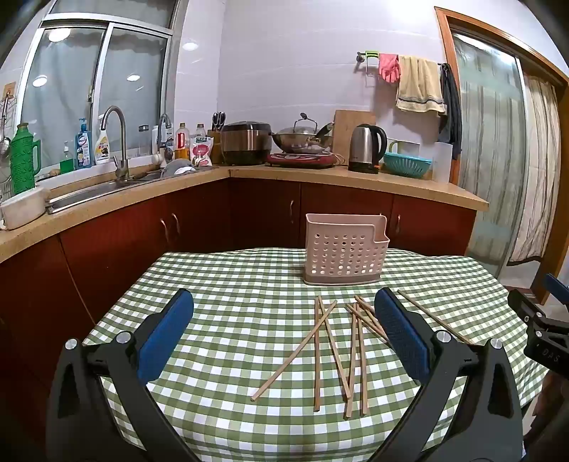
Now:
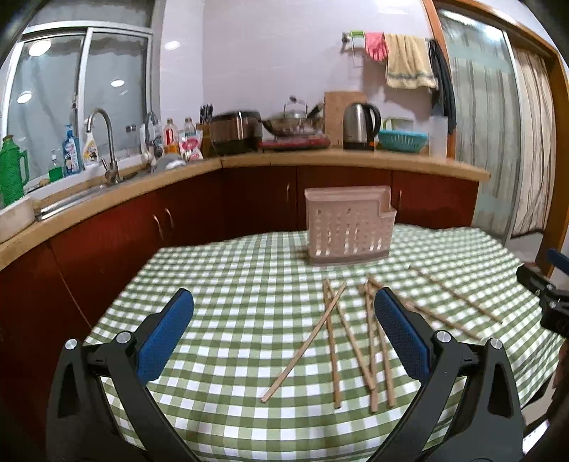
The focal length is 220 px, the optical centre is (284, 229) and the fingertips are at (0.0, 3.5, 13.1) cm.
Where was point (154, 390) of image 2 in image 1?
[155, 383]
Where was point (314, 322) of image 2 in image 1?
[304, 334]
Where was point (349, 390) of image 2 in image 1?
[328, 397]
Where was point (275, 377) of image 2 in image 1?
[264, 380]
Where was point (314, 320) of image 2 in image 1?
[304, 333]
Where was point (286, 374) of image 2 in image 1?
[275, 377]
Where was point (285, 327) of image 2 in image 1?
[277, 337]
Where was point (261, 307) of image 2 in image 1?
[257, 317]
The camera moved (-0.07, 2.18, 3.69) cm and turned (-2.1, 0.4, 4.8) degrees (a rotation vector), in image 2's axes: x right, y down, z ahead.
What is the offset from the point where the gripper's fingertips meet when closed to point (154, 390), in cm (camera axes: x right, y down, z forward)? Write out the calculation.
Match in image 1: (155, 383)
Lens distortion: too large to triangulate
Depth by eye ≈ 18.5 cm
Right of the camera ≈ -16.8 cm
Down from the camera ≈ 20.7 cm
Offset = (right, down, depth) − fingertips = (-16.8, 20.7, 18.5) − (0.0, 3.5, 13.1) = (-16.8, 17.2, 5.4) cm
Between the fingers? no
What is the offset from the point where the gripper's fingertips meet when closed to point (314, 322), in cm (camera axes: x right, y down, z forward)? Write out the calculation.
Match in image 1: (304, 334)
Lens distortion: small
Corrected for the turn = (304, 334) rotated by (2.1, -0.4, -4.8) degrees = (310, 322)
Disparity in x = 310 − 314 = -4 px, too small to triangulate
Depth by eye ≈ 31.0 cm
Right of the camera ≈ 4.5 cm
Down from the camera ≈ 14.1 cm
Offset = (right, down, depth) − fingertips = (4.5, 14.1, 31.0) − (0.0, 3.5, 13.1) = (4.5, 10.6, 17.9) cm
Between the fingers? no
